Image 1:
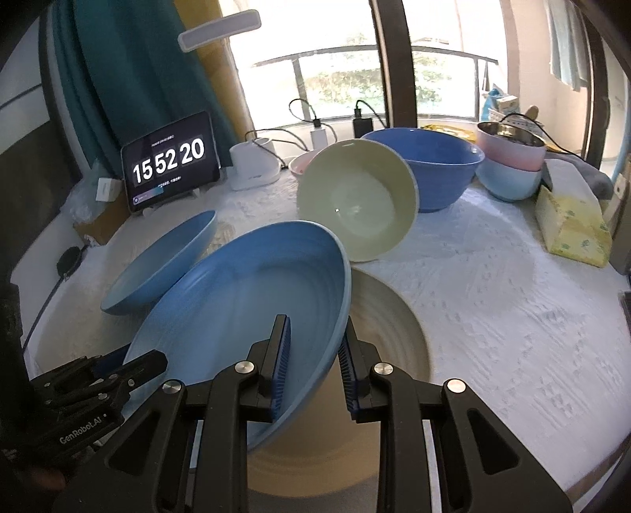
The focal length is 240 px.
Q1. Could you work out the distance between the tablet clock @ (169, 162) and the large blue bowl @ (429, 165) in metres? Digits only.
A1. 0.499

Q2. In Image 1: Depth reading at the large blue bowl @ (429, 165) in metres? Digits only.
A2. 0.207

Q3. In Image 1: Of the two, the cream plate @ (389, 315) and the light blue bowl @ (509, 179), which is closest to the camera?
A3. cream plate

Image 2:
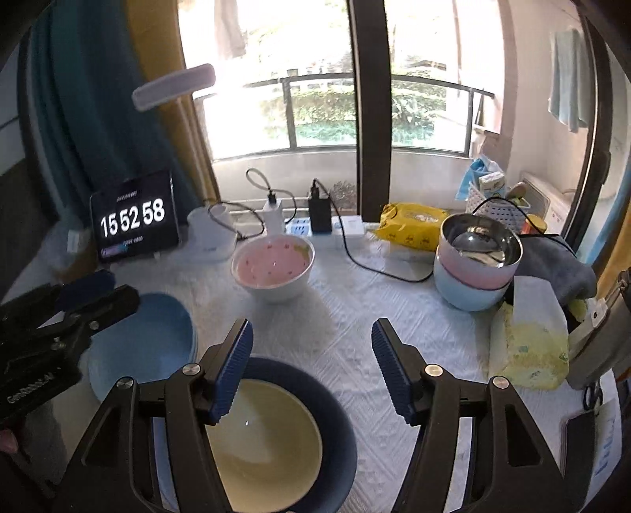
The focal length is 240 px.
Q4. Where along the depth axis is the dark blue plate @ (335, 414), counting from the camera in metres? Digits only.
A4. 0.148

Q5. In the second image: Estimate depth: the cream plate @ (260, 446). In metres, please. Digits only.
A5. 0.186

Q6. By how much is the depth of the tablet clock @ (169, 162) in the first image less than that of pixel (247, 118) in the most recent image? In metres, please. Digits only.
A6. 1.254

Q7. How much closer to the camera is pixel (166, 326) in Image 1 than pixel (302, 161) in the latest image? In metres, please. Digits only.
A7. 1.616

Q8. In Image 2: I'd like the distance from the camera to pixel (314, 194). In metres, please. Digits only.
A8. 0.390

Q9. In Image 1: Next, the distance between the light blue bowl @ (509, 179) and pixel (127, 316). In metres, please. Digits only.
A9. 0.535

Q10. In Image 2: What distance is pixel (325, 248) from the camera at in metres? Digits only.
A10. 0.429

